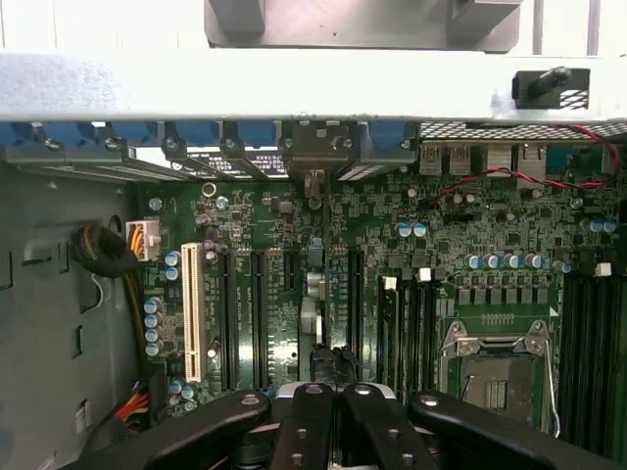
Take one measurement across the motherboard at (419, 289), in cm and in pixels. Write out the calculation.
True size ≈ 31.2 cm
Opposite edges: (143, 266), (619, 306)
Apparent size = √((619 − 143)² + (306 − 266)²) = 478 px
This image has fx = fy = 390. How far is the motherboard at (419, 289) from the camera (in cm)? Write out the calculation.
Distance from the camera = focal length × true size ÷ apparent size = 390 × 31.2 ÷ 478 = 25.5 cm
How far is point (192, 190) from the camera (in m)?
0.241
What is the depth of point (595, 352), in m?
0.256
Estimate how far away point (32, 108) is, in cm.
9.1
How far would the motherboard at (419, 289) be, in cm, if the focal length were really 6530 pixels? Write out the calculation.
Distance from the camera = focal length × true size ÷ apparent size = 6530 × 31.2 ÷ 478 = 426.2 cm
